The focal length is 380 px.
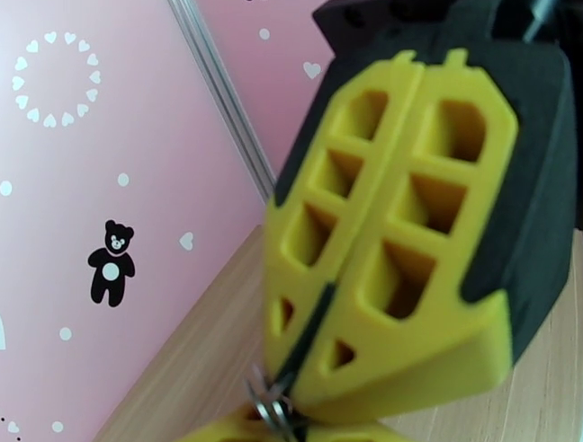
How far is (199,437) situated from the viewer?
6.6 centimetres

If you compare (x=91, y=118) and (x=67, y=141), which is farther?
(x=91, y=118)

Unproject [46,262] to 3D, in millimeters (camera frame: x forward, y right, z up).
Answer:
(501, -392, -66)

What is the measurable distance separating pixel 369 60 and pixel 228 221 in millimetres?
771

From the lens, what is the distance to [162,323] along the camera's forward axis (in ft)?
2.219

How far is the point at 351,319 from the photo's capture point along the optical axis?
0.187ft

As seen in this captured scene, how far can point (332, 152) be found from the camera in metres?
0.070

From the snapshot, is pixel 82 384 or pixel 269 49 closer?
pixel 82 384

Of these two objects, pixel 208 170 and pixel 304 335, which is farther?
pixel 208 170

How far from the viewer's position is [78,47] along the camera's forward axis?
53.0cm

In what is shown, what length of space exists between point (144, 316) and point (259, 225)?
0.351 meters

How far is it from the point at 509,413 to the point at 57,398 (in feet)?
2.206

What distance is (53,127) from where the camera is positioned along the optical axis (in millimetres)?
510

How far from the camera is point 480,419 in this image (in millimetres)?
343

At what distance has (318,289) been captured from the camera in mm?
63

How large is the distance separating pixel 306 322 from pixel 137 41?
73.6 centimetres

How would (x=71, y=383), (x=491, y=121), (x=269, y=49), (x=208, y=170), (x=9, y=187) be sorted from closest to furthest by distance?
1. (x=491, y=121)
2. (x=9, y=187)
3. (x=71, y=383)
4. (x=269, y=49)
5. (x=208, y=170)

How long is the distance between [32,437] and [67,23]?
28.53 inches

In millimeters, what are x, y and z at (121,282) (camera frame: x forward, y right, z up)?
(613, -302, -109)

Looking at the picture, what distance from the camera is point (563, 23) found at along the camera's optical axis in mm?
48

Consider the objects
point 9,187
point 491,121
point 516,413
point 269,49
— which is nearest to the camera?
point 491,121

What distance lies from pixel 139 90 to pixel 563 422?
842 millimetres

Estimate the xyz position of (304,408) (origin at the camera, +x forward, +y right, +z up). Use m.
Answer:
(0.060, 0.002, -0.033)
